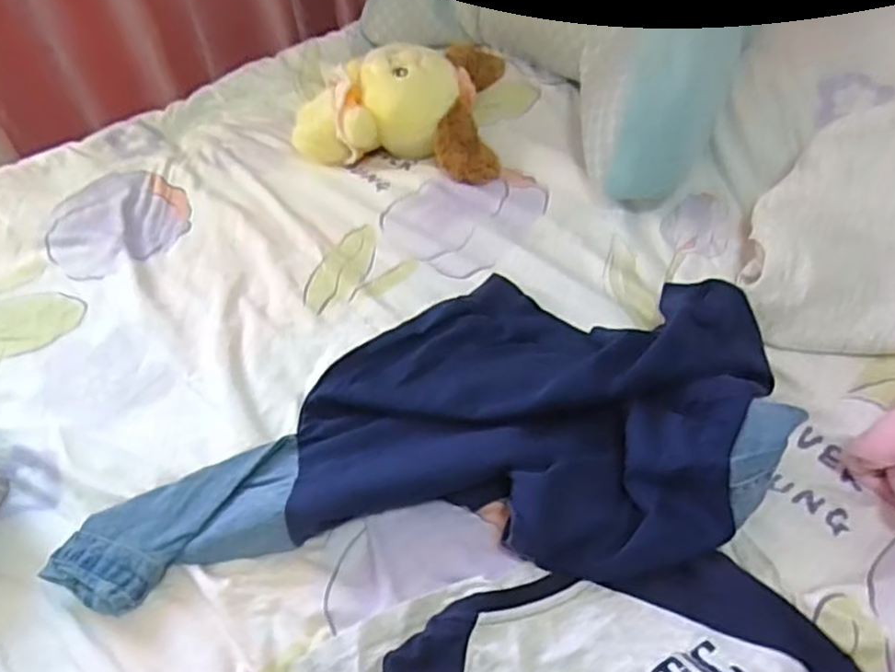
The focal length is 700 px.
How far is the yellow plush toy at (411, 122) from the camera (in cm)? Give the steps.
Edges: (293, 146), (498, 157)
True span ≈ 26.5 cm
Span in the image = √((498 - 293)² + (157 - 146)²) = 205 px
Distance = focal length · true span / span in the image = 700 · 26.5 / 205 = 90.5 cm
